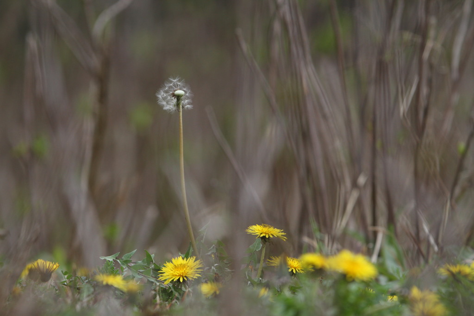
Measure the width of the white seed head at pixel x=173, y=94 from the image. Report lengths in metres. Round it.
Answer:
0.03 m
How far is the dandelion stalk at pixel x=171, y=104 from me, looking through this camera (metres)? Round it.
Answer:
0.50 m
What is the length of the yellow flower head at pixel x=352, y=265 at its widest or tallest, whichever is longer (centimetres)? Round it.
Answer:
3 cm
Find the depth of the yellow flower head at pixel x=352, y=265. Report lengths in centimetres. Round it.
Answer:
38 cm
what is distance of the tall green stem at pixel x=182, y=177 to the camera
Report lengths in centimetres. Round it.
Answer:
46 cm
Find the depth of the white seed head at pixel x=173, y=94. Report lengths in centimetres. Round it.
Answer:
47 cm
